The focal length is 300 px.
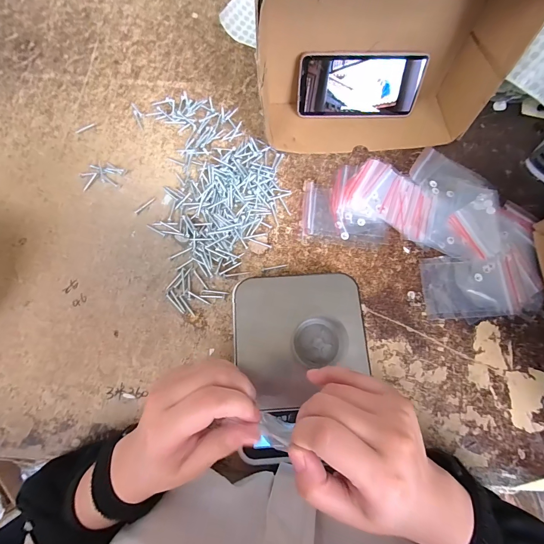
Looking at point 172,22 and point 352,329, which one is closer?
point 352,329

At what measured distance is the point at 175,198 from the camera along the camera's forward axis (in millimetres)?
408

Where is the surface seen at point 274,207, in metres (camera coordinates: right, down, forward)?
(0.003, -0.087, 0.405)

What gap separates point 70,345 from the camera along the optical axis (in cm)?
35.4

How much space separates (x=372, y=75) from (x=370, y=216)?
188mm

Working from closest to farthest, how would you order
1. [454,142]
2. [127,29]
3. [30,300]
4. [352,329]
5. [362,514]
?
1. [362,514]
2. [352,329]
3. [30,300]
4. [454,142]
5. [127,29]

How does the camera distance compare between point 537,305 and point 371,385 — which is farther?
point 537,305

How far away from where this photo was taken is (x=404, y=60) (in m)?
0.390

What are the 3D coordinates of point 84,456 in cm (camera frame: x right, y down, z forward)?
(-17.1, 16.9, 27.7)

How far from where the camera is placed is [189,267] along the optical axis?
0.380m

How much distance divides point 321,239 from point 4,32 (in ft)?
1.999

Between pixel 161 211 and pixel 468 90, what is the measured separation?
42.5 centimetres

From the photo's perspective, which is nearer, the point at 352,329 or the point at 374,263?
the point at 352,329

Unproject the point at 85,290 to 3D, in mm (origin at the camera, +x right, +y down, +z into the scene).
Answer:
(-229, 23, 373)

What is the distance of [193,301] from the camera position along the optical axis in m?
0.368

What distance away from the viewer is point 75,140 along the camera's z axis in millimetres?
432

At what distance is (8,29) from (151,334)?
56.0 cm

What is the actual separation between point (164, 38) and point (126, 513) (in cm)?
62.0

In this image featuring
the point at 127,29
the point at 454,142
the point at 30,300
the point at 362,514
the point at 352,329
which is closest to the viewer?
the point at 362,514

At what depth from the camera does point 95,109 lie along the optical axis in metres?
0.449

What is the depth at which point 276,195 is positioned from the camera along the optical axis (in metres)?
0.406

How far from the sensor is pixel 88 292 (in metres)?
0.373

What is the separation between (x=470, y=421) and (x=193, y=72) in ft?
1.978
